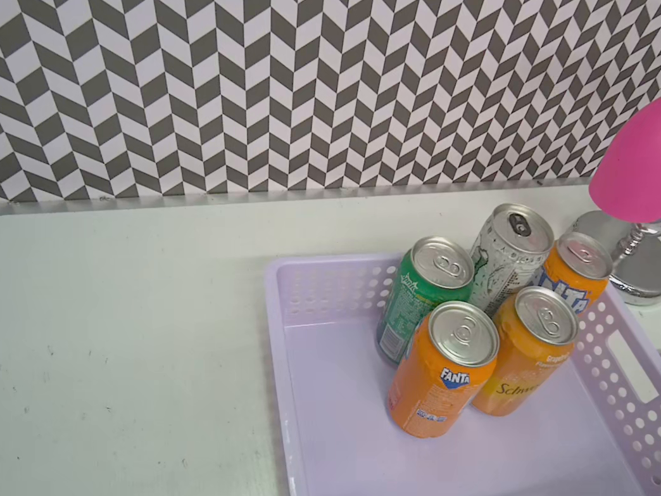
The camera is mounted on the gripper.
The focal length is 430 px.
Depth of point column 259, row 329 from the viewer?
Answer: 41.7 cm.
From the camera's point of view, is point column 244, row 83 more than 100 cm away?
Answer: No.
I'd like the distance from the camera to point column 521, row 356.
Answer: 32.1 cm.
Point column 379, row 30 and point column 504, row 398: which is further from the camera?
Answer: Point column 379, row 30.
Distance of point column 586, row 386 from the lens?
Answer: 43.0 cm.
Tell me how far into the scene point column 141, row 322 sits, measured from the camera.
Answer: 40.5 cm.
